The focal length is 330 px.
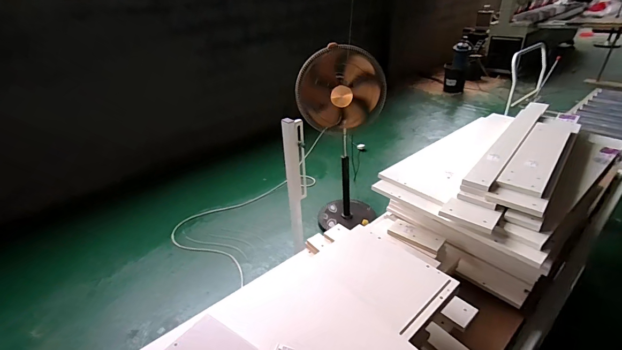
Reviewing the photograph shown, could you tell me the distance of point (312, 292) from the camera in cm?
88.0

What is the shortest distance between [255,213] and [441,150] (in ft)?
4.651

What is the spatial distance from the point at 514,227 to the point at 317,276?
57.3 centimetres

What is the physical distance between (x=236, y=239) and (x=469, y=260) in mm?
1541

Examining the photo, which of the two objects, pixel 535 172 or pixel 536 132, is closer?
pixel 535 172

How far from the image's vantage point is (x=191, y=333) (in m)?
0.624

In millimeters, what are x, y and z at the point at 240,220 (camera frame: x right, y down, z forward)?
(-517, 330, 2385)

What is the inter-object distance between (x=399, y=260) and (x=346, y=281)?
0.510ft

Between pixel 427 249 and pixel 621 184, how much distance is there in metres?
1.336

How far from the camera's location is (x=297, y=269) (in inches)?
34.99

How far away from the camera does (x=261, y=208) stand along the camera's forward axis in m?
2.422

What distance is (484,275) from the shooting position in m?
1.062

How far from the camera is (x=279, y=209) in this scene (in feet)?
7.739

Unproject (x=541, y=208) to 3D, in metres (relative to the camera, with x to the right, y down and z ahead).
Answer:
(0.639, 0.093, 0.908)

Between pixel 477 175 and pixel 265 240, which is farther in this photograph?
pixel 265 240

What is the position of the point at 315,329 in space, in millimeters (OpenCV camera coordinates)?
(12, 401, 847)

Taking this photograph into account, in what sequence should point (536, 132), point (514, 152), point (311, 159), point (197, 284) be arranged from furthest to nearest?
point (311, 159) > point (197, 284) > point (536, 132) > point (514, 152)

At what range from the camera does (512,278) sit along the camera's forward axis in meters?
1.019

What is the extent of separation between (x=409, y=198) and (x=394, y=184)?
0.084m

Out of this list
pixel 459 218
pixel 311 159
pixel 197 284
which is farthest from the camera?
pixel 311 159

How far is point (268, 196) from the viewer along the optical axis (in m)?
2.541

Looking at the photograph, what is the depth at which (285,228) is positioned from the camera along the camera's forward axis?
2212 mm
